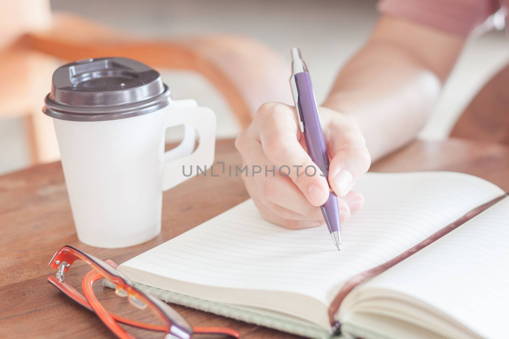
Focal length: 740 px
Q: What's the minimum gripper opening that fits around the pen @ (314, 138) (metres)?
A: 0.011
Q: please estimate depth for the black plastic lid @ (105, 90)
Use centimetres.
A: 46.6
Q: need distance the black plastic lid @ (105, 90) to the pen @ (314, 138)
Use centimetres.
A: 14.0
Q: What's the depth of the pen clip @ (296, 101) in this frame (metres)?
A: 0.511
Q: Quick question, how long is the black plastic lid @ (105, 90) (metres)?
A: 0.077
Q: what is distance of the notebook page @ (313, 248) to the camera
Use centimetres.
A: 46.2
